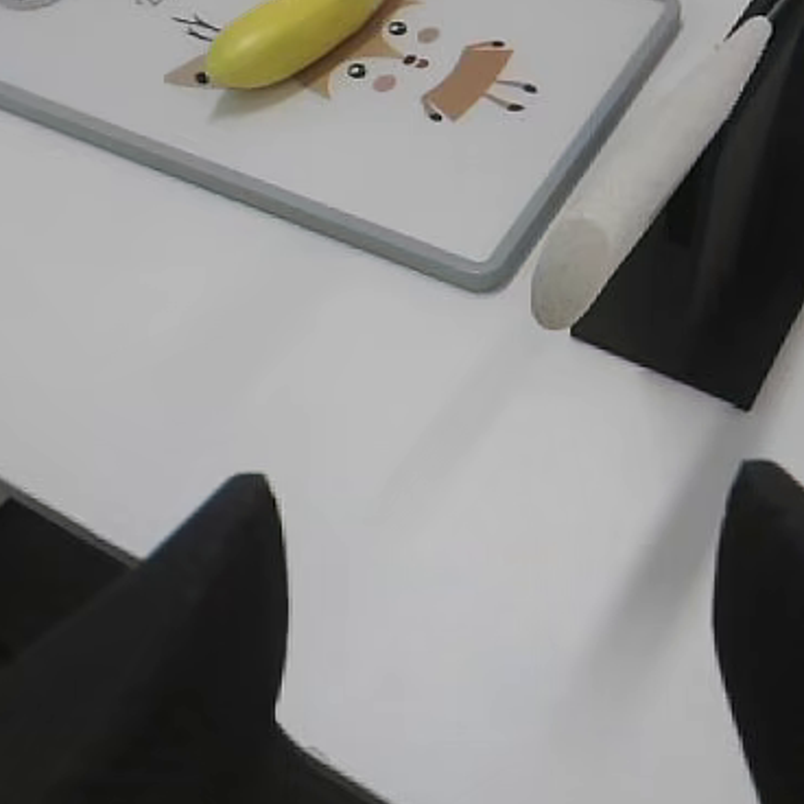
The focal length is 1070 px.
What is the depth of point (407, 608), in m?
0.362
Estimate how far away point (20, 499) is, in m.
0.407
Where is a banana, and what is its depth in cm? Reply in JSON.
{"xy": [298, 27], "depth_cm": 50.0}
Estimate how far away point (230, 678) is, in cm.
9.8
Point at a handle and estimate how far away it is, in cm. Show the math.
Pixel: (632, 184)
Edge pixels: (617, 145), (675, 187)
Apparent size = sqrt((675 - 617)^2 + (187 - 145)^2) = 72 px
Real size: about 1.9 cm
Distance = focal length * real size / apparent size = 1070 * 1.9 / 72 = 28.2 cm
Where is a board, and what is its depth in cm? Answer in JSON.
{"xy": [433, 143], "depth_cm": 49.3}
